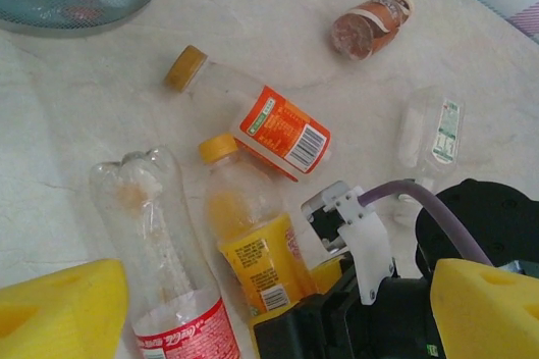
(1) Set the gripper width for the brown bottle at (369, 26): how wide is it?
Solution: 5.6 cm
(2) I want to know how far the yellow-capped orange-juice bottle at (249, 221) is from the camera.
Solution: 32.5 cm
